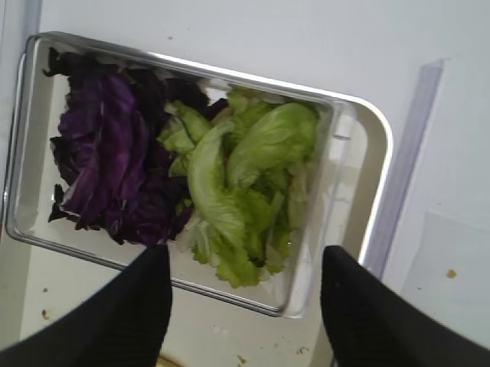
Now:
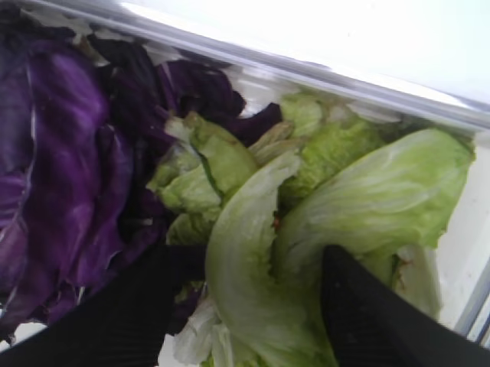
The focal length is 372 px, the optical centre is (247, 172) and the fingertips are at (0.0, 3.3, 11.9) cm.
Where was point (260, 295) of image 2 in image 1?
[217, 195]
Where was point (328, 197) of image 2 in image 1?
[247, 140]
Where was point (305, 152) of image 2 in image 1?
[236, 119]
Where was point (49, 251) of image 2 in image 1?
[107, 177]
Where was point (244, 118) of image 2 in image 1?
[207, 106]
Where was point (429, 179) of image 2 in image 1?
[293, 127]
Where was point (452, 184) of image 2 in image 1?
[307, 131]
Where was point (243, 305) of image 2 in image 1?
[208, 200]
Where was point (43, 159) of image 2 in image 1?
[106, 125]
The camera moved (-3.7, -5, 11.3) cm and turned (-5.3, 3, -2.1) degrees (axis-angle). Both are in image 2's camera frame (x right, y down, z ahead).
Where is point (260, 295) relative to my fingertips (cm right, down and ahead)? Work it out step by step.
Match in image 1: (217, 195)
Lens distortion: small
Corrected for the turn = (217, 195) rotated by (5.3, -3, 2.1) degrees = (197, 159)
Shift in y = 159 - 295 = -136 px
Pixels from centre = 159 - 172 = -13 px
Depth = (focal length * move down - pixels from centre * move ahead) / shift = (372 * (-5) - (-13) * 11.3) / (-136) = (-1860 - (-146.9)) / (-136) = -1713.1 / (-136) = 12.6 cm
Right of the camera = (x - centre x) * depth / focal length = (260 - 247) * 12.6 / 372 = 0.4 cm
Down from the camera = (y - centre y) * depth / focal length = (295 - 172) * 12.6 / 372 = 4.2 cm
Offset = (right, down, depth) - fingertips = (0.4, 4.2, 12.6) - (0.0, 3.3, 11.9) = (0.4, 0.9, 0.7) cm
Between the fingers? maybe
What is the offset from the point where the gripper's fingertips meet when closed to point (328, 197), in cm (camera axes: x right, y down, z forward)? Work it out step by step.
Match in image 1: (247, 140)
Lens distortion: small
Corrected for the turn = (247, 140) rotated by (5.3, -3, 2.1) degrees = (229, 105)
Shift in x = 229 - 328 = -99 px
Pixels from centre = 229 - 247 = -18 px
Depth = (focal length * move right - pixels from centre * move ahead) / shift = (372 * (-3.7) - (-18) * 11.3) / (-99) = (-1376.4 - (-203.4)) / (-99) = -1173 / (-99) = 11.8 cm
Right of the camera = (x - centre x) * depth / focal length = (328 - 247) * 11.8 / 372 = 2.6 cm
Down from the camera = (y - centre y) * depth / focal length = (197 - 172) * 11.8 / 372 = 0.8 cm
Offset = (right, down, depth) - fingertips = (2.6, 0.8, 11.8) - (0.0, 3.3, 11.9) = (2.6, -2.5, -0.1) cm
Between the fingers? no
